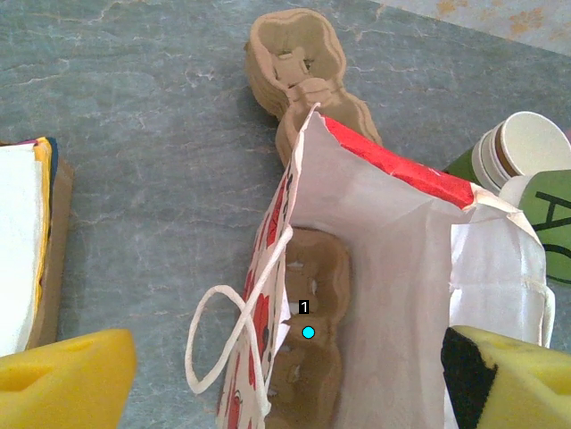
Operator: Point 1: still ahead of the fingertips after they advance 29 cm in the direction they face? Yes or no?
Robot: no
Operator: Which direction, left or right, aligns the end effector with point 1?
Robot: right
